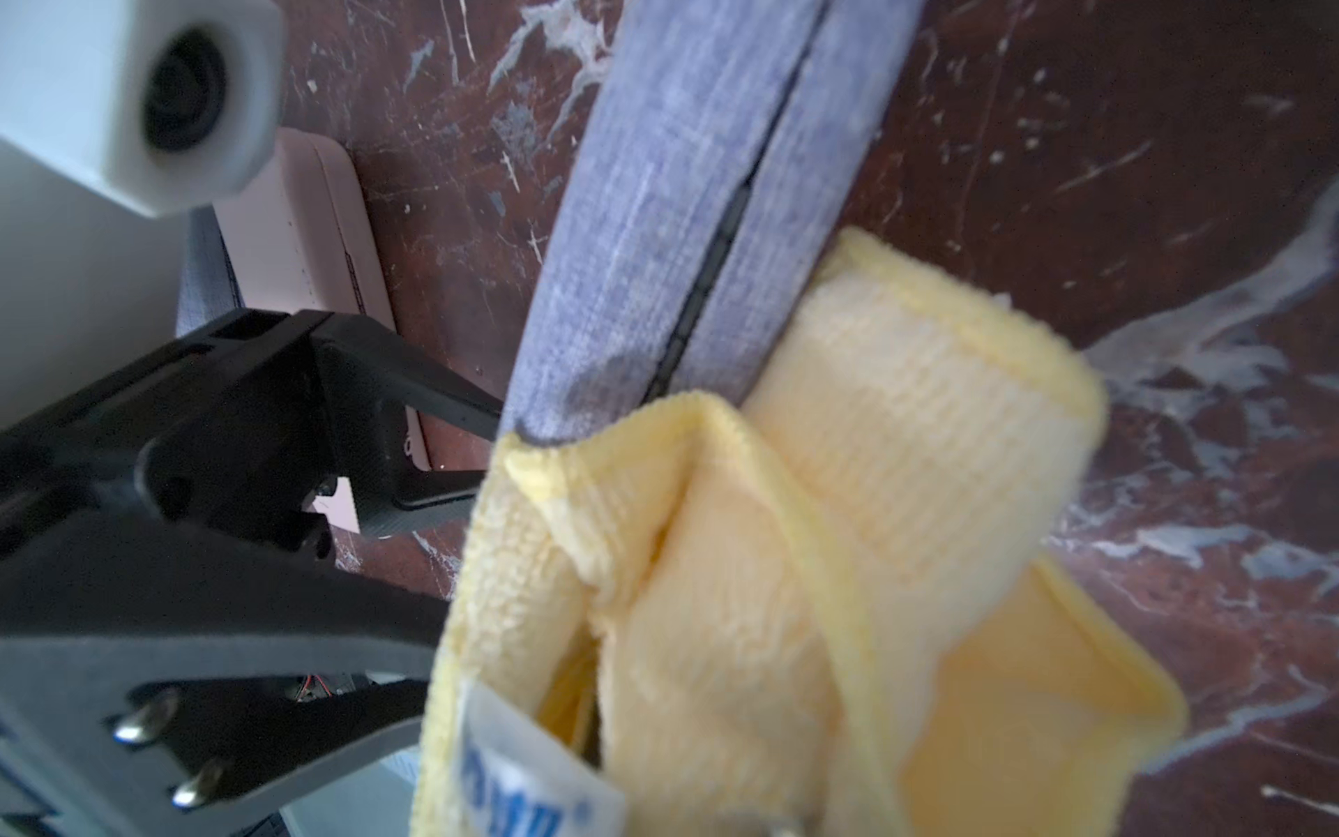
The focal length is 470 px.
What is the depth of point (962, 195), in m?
0.103
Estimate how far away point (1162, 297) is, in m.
0.092
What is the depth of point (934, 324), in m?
0.054
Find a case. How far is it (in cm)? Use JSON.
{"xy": [653, 217], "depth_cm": 5.7}
